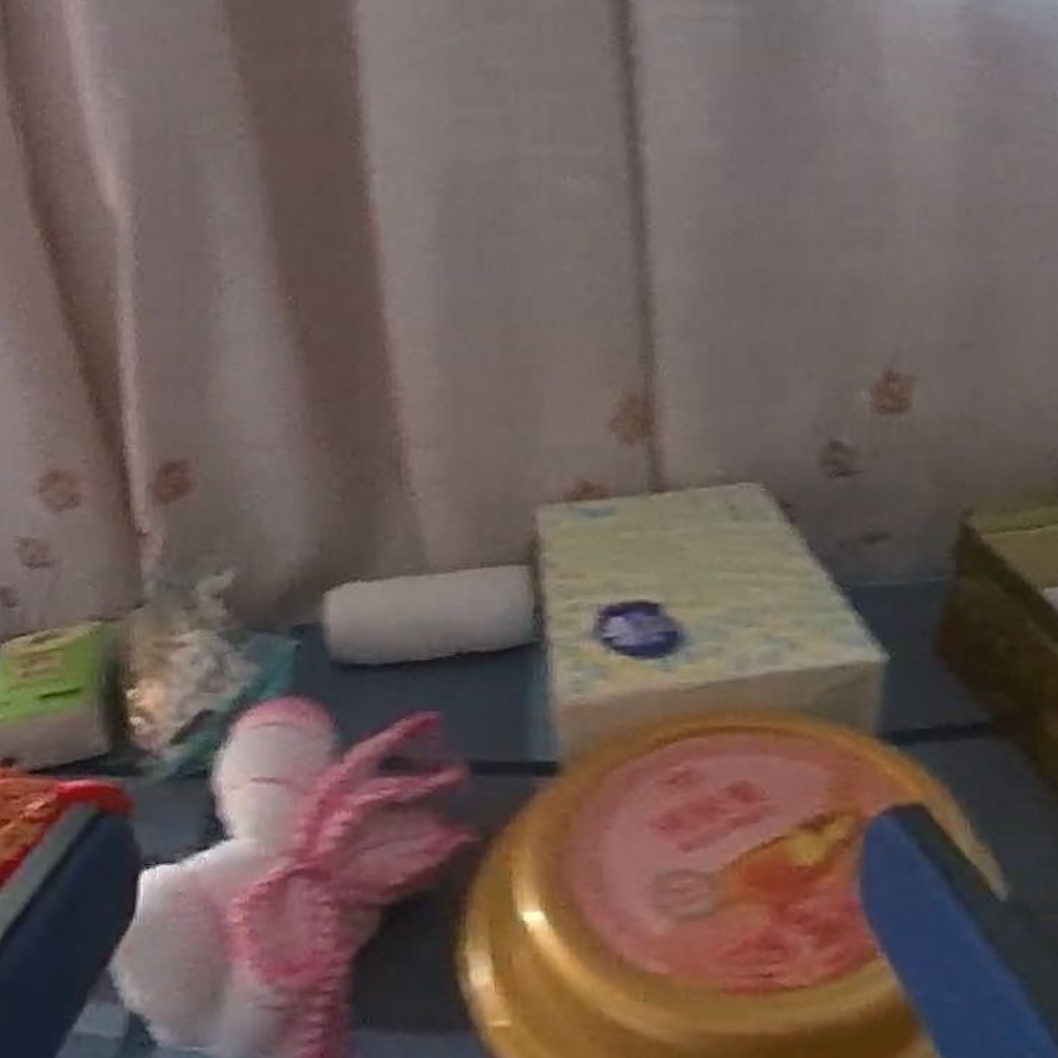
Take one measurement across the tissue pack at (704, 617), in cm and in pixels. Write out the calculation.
Actual span ≈ 9.4 cm
Opposite edges: (541, 632), (851, 604)
Span in pixels = √((851 − 541)² + (632 − 604)²) = 311 px
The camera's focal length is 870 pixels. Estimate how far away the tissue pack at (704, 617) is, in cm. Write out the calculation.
Depth = focal length × actual span / span in pixels = 870 × 9.4 / 311 = 26.3 cm
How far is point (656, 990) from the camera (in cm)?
14.0
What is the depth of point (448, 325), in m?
0.308
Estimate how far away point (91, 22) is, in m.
0.226
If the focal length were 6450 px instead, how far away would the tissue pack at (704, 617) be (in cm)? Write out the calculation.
Depth = focal length × actual span / span in pixels = 6450 × 9.4 / 311 = 195.0 cm
